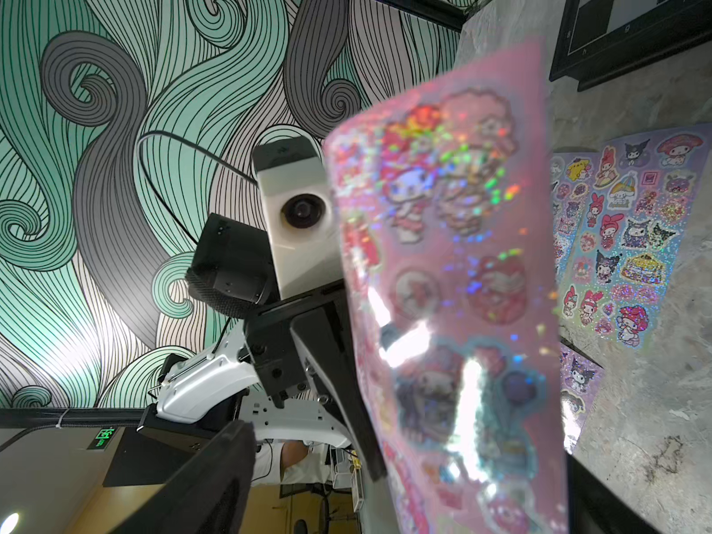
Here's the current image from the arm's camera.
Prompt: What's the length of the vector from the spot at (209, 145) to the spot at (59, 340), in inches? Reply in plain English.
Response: Between the spot at (209, 145) and the spot at (59, 340), the distance is 22.6 inches.

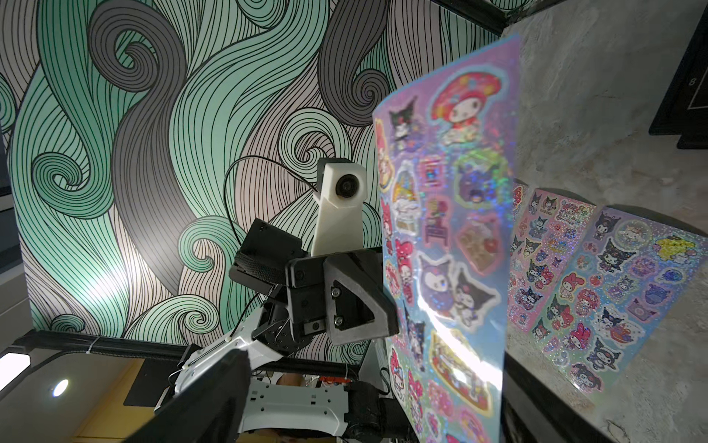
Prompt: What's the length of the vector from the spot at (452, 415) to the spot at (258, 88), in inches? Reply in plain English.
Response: Between the spot at (452, 415) and the spot at (258, 88), the distance is 24.6 inches.

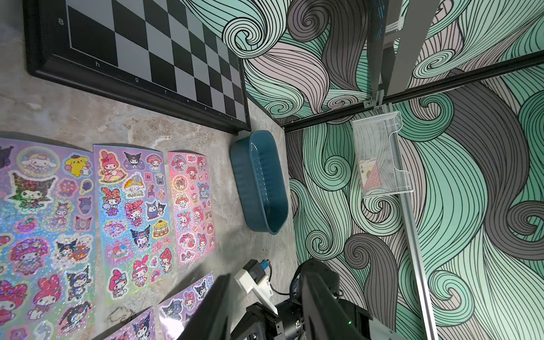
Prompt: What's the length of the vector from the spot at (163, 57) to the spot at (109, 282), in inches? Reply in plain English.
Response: Between the spot at (163, 57) and the spot at (109, 282), the distance is 11.1 inches.

